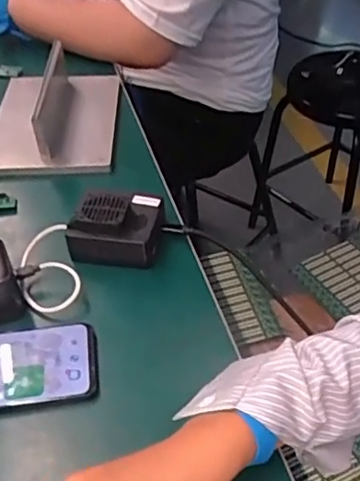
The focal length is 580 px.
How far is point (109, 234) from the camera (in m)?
0.513
